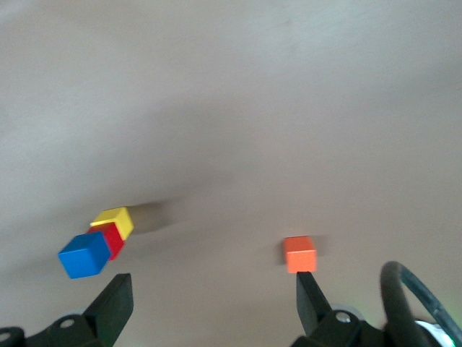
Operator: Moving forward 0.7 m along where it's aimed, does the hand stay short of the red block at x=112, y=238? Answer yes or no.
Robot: no
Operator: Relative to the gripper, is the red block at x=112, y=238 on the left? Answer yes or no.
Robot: yes
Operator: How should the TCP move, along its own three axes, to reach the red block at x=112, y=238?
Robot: left 0.196 m, down 0.089 m and forward 0.314 m
